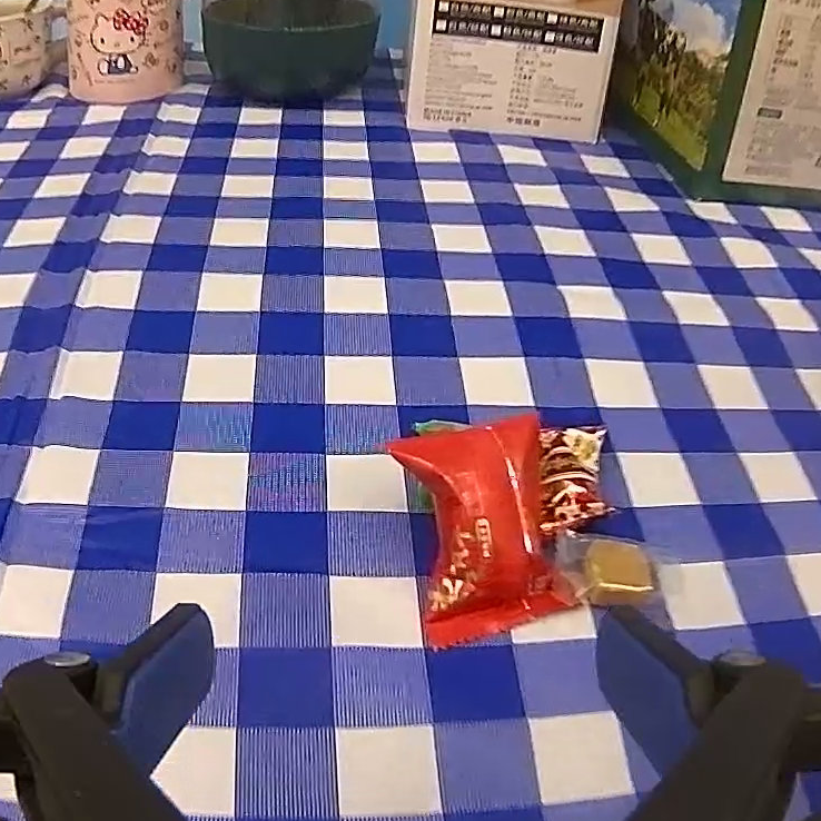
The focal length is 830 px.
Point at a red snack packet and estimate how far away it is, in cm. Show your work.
Pixel: (494, 579)
Opposite edges: (461, 430), (502, 630)
Size in pixels = √((502 − 461)² + (630 − 430)²) = 204 px
Actual size ≈ 6.6 cm
Depth = focal length × actual size ÷ size in pixels = 830 × 6.6 ÷ 204 = 26.9 cm
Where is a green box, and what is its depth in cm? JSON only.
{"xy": [765, 1], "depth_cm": 40.6}
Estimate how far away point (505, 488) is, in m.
0.255
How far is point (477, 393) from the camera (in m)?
0.340
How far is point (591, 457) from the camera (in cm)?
30.1
